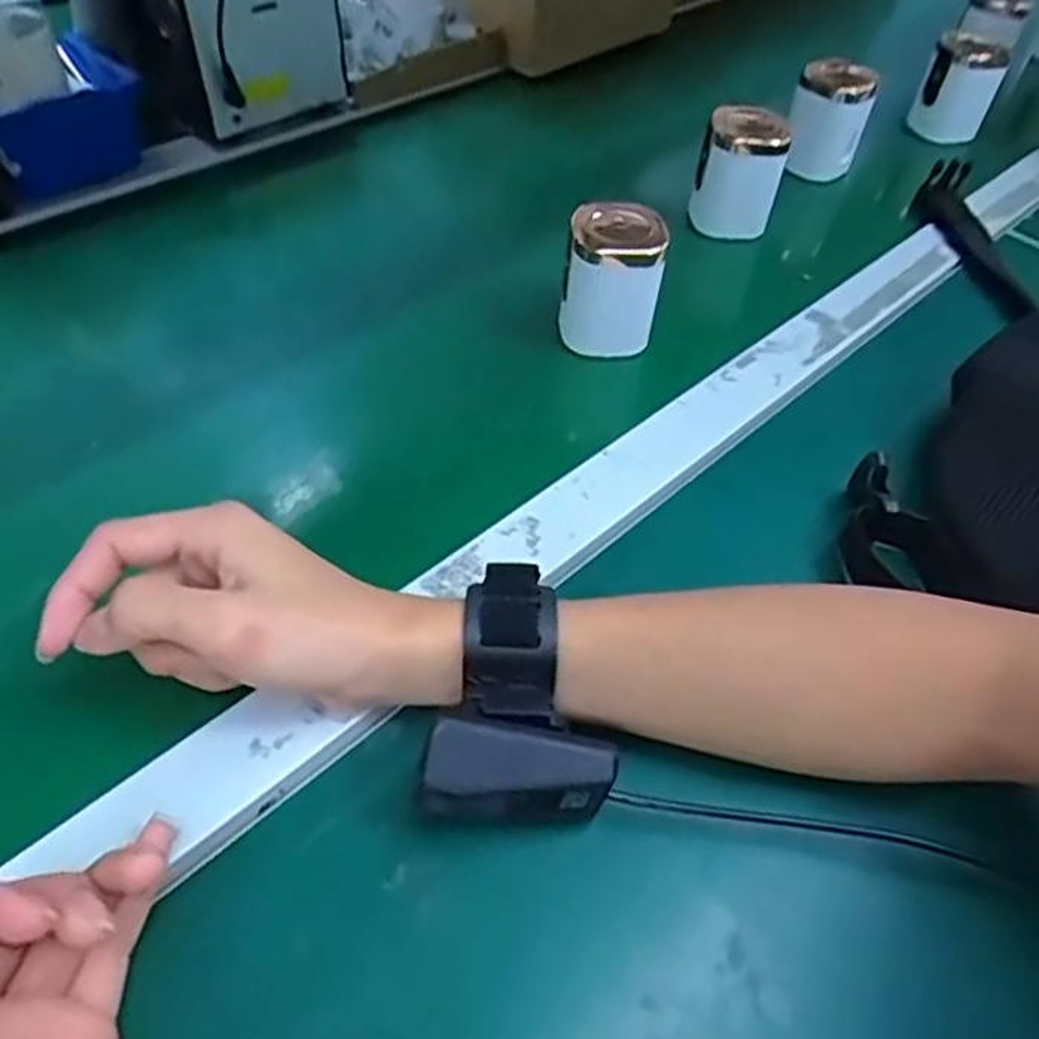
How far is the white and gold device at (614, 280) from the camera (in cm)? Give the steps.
Edge pixels: (624, 201), (603, 358)
Real size ≈ 9.5 cm
Size in pixels = √((624 − 603)² + (358 − 201)²) = 158 px
Focal length ≈ 840 px
Depth = focal length × real size ÷ size in pixels = 840 × 9.5 ÷ 158 = 50.5 cm
